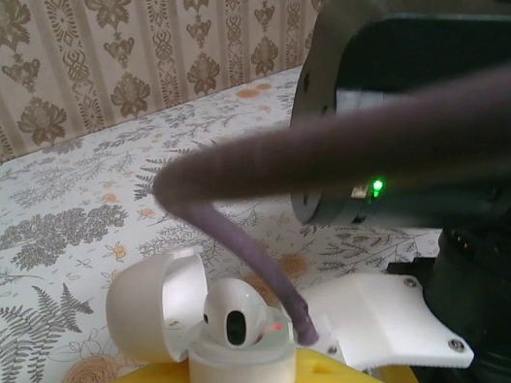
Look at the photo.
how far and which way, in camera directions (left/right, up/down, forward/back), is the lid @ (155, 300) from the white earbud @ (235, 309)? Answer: 1.4 cm left, then 0.2 cm up, then 0.2 cm back
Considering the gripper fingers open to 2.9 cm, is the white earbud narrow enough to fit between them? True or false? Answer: true
